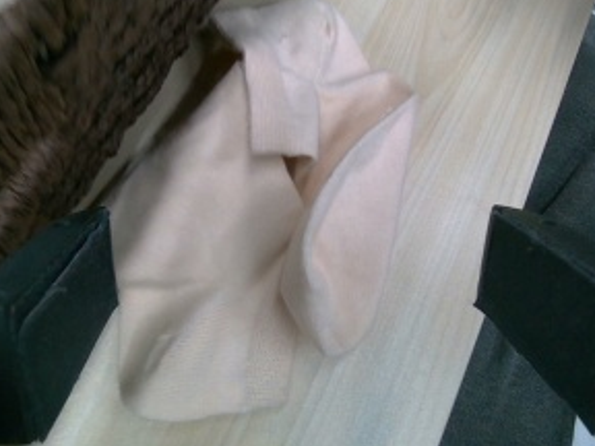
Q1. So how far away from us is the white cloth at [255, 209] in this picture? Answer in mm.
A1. 186 millimetres

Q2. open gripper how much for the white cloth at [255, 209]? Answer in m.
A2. 0.112 metres

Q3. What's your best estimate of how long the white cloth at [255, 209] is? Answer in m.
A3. 0.172 metres

